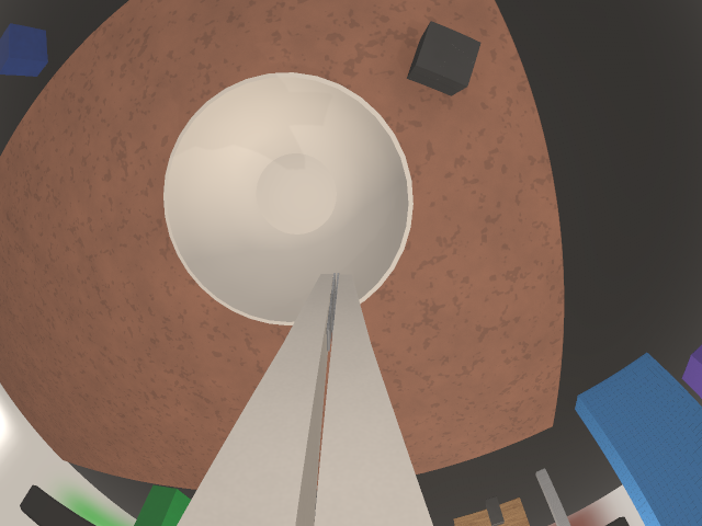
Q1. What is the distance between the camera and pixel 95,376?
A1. 0.342 metres.

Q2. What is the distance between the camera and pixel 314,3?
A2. 0.184 metres.

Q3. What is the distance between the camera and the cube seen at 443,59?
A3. 0.168 metres.

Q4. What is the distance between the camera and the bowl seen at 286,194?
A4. 0.240 metres.

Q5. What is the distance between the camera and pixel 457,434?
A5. 0.349 metres.

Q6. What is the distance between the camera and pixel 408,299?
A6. 0.276 metres.

